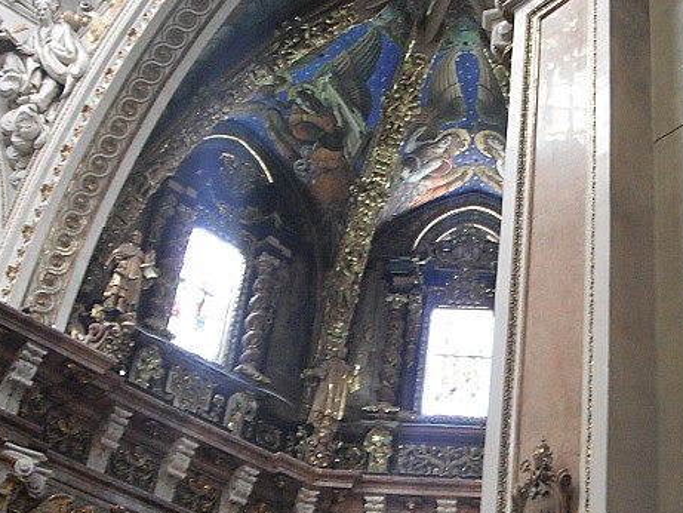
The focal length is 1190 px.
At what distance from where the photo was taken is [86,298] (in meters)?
11.2

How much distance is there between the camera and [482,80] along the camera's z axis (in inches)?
522

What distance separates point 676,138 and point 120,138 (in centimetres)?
760

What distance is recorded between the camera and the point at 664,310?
14.9 ft

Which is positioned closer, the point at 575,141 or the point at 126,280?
the point at 575,141

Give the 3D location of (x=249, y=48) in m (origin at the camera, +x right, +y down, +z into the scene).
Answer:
(-0.94, -2.15, 12.44)

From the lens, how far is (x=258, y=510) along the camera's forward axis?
38.3ft

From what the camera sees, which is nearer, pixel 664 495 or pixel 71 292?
pixel 664 495

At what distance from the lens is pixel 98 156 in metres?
11.6

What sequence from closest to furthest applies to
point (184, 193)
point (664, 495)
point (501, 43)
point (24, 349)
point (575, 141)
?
point (664, 495), point (575, 141), point (501, 43), point (24, 349), point (184, 193)

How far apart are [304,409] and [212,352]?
114 cm

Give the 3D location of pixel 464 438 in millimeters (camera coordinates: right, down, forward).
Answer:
(1248, 1845, 11992)

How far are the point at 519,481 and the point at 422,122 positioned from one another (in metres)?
9.59

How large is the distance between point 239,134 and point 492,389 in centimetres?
895

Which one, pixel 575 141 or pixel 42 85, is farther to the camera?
pixel 42 85

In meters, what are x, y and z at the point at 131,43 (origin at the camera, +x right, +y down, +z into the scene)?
(-2.03, -2.06, 11.74)

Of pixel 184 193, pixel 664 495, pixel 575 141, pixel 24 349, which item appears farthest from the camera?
pixel 184 193

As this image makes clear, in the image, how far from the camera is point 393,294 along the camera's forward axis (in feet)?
43.9

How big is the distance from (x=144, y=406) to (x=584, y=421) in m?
7.50

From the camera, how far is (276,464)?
11632 millimetres

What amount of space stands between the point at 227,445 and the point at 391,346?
235 cm

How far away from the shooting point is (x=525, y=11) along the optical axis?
19.1ft

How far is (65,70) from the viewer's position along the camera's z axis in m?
12.0
